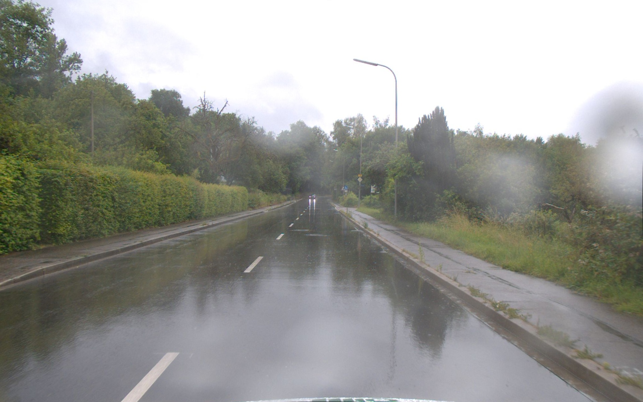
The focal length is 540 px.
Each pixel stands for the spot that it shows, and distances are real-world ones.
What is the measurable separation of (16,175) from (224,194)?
27.2m

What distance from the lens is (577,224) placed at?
1091cm

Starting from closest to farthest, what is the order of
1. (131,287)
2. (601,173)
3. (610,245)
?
(610,245) < (601,173) < (131,287)

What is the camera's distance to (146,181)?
72.3 ft

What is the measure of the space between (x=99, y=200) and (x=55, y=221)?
9.26ft

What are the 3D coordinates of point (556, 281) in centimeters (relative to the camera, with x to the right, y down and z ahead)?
(404, 140, 950)

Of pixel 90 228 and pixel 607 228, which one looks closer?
pixel 607 228

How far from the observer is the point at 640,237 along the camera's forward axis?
8214 mm

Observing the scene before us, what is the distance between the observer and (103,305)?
57.3ft

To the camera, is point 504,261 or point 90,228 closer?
point 504,261

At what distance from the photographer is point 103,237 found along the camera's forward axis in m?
17.3

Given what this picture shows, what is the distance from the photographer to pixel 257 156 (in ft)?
244

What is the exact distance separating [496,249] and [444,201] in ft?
39.4

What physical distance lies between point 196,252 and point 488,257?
66.7 ft

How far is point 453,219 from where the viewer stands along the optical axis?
22343mm

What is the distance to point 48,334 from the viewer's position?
14.3m

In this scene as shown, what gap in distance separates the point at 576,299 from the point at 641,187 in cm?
299

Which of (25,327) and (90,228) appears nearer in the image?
(25,327)

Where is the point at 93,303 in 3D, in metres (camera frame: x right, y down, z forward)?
(-7.23, 3.13, 16.78)

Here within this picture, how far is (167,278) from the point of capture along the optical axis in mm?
25080

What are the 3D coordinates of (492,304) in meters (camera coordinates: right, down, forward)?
(2.29, 1.41, 7.48)

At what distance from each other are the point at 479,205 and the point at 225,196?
2044 centimetres

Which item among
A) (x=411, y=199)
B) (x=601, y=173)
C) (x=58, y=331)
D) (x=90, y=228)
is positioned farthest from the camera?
(x=411, y=199)
